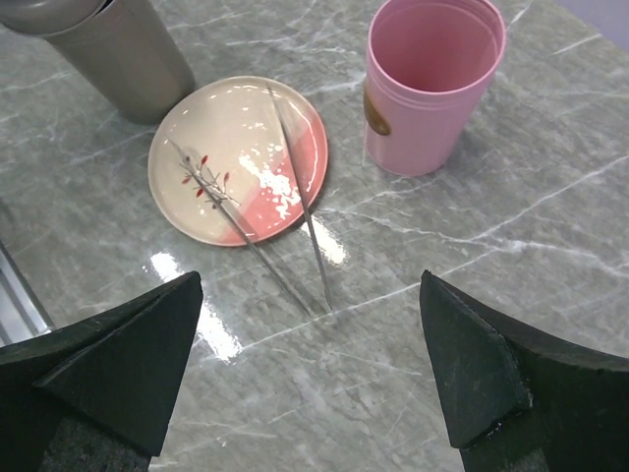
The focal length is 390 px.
### What is the distance between the camera and the spot at column 405, row 240? In centimeters, please. Digits only.
41.8

### Which one's nearer, the spot at column 395, row 221 or the spot at column 566, row 402?
spot at column 566, row 402

### Please compare the spot at column 200, row 288 and the spot at column 516, row 209 and say which is nearer to the camera.
spot at column 200, row 288

### Checking: how far is the spot at column 139, row 284 from my camera right now? In centimeters, please. Digits only.
42.8

### What's the distance from my viewpoint to the spot at column 379, row 243? In centimeters, please. Digits only.
41.9

